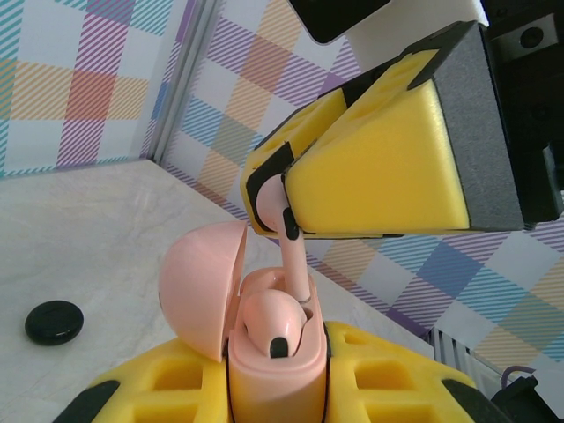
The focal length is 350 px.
A robot must reject the incorrect claim about distance to the camera. Which does it reject: the seated earbud near <275, 319> is nearer or the black round disc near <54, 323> is nearer?
the black round disc is nearer
If the robot must push one through a tight opening, which is the riskier choice, the seated earbud near <275, 319> or the black round disc?
the black round disc
A slot cut to match the width of the black round disc is used for the seated earbud near <275, 319>. Is the slot too wide or too narrow for it?
too wide
If tape were laid horizontally from the left edge of the picture, which would it reach using less tape, the seated earbud near <275, 319> or the black round disc?
the black round disc
Interpolating halfway from the black round disc toward the seated earbud near <275, 319>, is the new point to the left or right of where you started?
right
Which statement about distance from the camera is false: the black round disc is nearer or the seated earbud near <275, 319> is nearer?
the black round disc is nearer
